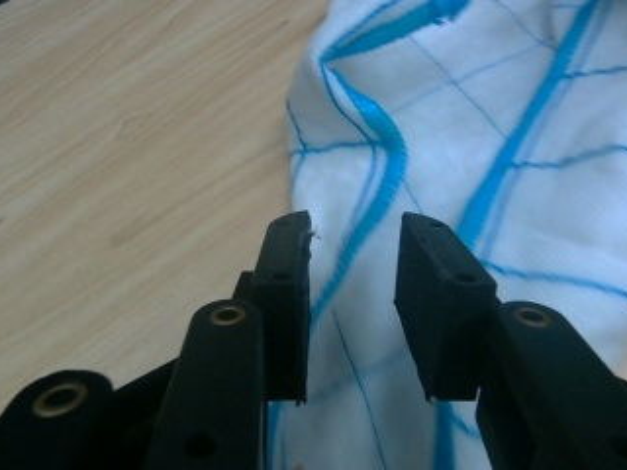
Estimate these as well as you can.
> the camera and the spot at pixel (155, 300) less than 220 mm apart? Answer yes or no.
Yes
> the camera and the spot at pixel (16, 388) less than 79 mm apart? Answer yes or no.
No
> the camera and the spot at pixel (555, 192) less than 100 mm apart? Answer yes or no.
No
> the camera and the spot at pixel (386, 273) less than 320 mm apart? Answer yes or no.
Yes
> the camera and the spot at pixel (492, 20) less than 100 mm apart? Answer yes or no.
No
